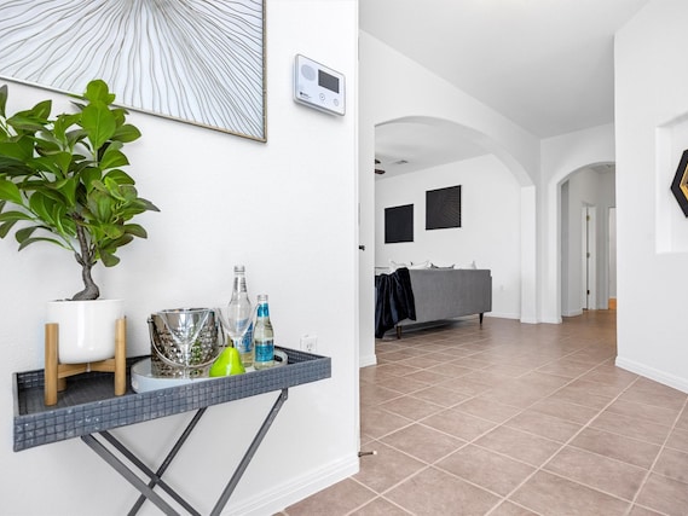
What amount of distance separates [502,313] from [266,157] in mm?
6438

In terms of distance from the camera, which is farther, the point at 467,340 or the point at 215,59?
the point at 467,340

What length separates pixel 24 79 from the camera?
96 cm

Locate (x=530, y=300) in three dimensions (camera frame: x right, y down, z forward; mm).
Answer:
(2971, 676, 6168)

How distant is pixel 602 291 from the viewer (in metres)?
8.25

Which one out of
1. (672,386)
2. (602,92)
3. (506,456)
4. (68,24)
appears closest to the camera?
(68,24)

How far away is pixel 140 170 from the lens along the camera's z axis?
114cm

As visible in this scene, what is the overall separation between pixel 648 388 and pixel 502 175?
478 cm

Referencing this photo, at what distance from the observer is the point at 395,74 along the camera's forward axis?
12.5 feet

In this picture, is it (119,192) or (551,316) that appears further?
(551,316)

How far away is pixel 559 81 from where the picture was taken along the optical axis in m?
4.43

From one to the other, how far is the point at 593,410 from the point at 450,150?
17.7ft

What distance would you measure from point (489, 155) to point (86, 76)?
7.03 m

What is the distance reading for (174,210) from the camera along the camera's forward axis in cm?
120

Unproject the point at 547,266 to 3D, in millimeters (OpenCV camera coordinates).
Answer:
(3255, 137, 6193)

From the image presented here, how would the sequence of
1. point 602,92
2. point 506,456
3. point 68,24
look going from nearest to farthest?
point 68,24, point 506,456, point 602,92

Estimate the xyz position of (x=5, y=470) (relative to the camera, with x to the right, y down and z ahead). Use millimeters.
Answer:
(-799, 503, 923)

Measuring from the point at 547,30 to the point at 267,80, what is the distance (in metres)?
3.27

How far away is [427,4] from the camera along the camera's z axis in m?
3.16

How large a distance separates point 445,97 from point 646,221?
2363 mm

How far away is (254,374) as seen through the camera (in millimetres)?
896

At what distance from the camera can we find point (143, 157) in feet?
3.75

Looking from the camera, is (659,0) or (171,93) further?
(659,0)
